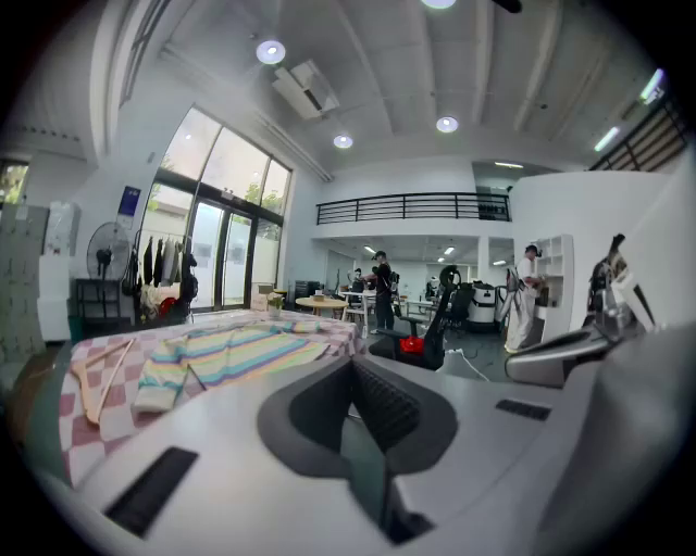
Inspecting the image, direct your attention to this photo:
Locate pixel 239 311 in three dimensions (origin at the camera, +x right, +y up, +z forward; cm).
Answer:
(-261.4, -82.3, 348.9)

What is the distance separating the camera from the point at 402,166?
4591mm

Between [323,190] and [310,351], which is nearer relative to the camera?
[310,351]

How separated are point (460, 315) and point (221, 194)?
5820 mm

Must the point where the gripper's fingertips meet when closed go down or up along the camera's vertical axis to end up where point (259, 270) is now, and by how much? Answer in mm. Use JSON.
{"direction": "up", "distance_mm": 222}

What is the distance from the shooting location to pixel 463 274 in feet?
22.062

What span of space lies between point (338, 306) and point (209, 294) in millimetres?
3271

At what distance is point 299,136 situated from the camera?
13.496 ft

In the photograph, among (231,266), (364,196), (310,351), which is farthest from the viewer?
(364,196)

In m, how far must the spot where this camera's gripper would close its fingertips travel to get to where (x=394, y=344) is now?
1.120

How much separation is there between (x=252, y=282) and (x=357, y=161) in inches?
209.92

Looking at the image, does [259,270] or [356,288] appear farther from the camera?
[259,270]

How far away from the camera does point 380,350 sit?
122.3 cm

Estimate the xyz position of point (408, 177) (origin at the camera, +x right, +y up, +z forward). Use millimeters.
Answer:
(1865, 3120, 4512)

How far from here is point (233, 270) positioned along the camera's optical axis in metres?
3.506

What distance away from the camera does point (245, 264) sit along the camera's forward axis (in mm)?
3809

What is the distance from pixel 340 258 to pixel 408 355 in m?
7.077

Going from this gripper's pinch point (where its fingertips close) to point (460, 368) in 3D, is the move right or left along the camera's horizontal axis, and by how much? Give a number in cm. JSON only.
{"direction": "right", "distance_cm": 135.2}

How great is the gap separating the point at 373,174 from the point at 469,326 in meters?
5.252

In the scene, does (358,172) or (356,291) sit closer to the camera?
(356,291)

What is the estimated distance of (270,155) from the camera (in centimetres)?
395.5

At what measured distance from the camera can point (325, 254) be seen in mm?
6710

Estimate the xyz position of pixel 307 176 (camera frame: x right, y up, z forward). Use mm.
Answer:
(-1457, 3553, 5168)

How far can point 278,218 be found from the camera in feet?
15.153

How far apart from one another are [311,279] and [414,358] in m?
5.270

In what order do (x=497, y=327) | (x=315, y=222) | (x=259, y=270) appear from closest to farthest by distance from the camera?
(x=497, y=327) → (x=259, y=270) → (x=315, y=222)

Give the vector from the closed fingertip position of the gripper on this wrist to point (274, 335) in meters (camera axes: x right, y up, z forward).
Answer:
(-0.326, -0.197, 0.540)
